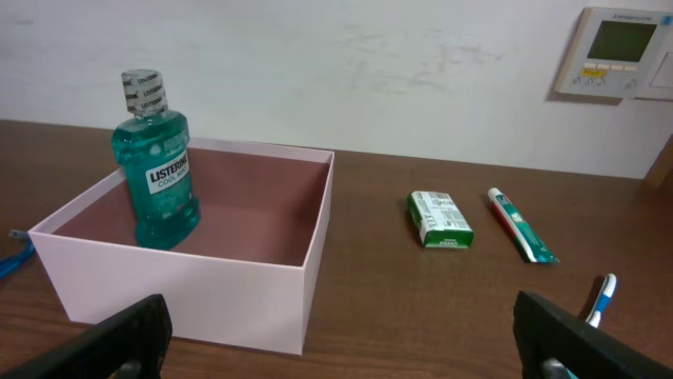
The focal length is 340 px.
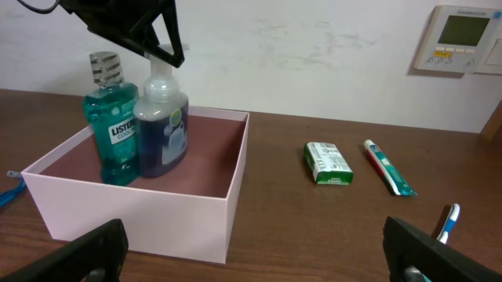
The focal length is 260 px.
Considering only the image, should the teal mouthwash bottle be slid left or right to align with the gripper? right
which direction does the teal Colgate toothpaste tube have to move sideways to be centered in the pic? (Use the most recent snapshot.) left
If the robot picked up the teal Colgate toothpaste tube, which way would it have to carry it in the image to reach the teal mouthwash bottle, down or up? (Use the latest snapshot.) up
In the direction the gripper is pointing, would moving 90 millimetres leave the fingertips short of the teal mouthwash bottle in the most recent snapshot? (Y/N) Y
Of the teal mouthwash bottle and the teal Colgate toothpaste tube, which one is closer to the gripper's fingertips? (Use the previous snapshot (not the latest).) the teal mouthwash bottle
